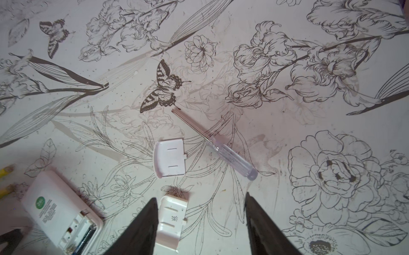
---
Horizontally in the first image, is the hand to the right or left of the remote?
right
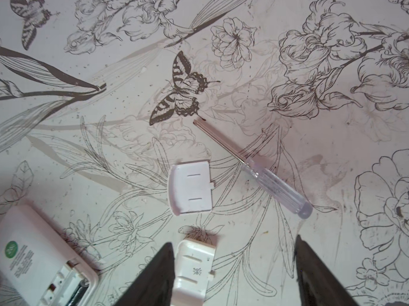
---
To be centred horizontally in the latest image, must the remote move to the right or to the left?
right
